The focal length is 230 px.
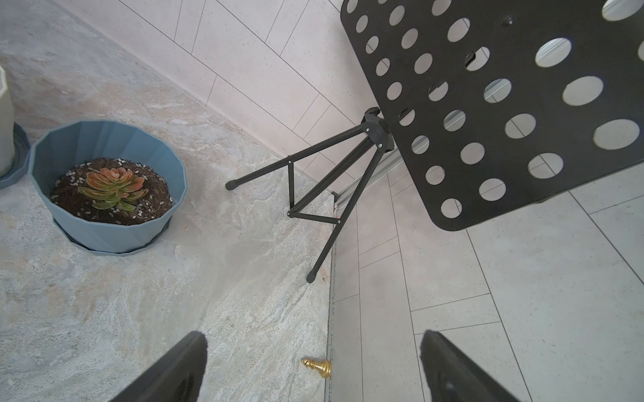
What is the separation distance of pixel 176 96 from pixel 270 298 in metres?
0.48

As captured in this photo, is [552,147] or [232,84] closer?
[552,147]

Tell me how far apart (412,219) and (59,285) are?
1.953ft

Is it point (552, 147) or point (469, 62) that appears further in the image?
point (469, 62)

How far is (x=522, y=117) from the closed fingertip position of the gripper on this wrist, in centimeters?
28.7

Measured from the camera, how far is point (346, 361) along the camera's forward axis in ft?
1.58

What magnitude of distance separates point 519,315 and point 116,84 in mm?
773

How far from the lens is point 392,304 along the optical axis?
45.9 centimetres

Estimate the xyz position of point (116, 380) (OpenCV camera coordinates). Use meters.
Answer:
(-0.239, 0.190, 0.275)

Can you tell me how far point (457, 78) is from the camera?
10.42 inches

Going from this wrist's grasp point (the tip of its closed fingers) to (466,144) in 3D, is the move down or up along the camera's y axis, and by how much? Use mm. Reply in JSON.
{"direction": "up", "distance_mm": 124}

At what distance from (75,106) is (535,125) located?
2.143 ft

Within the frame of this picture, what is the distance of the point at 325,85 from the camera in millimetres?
526

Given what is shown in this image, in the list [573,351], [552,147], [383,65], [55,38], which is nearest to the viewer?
[552,147]

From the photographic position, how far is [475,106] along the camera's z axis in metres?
0.25

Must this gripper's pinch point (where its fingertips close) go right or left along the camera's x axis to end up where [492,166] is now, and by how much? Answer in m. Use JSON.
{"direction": "right", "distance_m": 0.192}

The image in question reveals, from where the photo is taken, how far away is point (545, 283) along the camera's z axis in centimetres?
28.8

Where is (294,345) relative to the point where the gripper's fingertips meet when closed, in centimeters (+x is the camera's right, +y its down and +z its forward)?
(-3.4, 18.4, 33.6)

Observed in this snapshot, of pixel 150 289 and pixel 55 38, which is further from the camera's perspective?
pixel 55 38

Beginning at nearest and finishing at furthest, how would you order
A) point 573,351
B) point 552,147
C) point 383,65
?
point 552,147 < point 573,351 < point 383,65

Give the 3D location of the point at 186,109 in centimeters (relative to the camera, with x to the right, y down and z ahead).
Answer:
(-29.4, -22.8, 52.7)

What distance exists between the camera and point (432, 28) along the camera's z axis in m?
0.28

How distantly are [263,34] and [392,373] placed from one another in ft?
2.16

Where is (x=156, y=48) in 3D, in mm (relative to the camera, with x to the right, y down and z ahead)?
(-341, -339, 494)

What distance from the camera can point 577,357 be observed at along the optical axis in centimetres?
24.4

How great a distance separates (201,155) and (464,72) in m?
0.48

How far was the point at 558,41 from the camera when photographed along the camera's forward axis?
0.690 ft
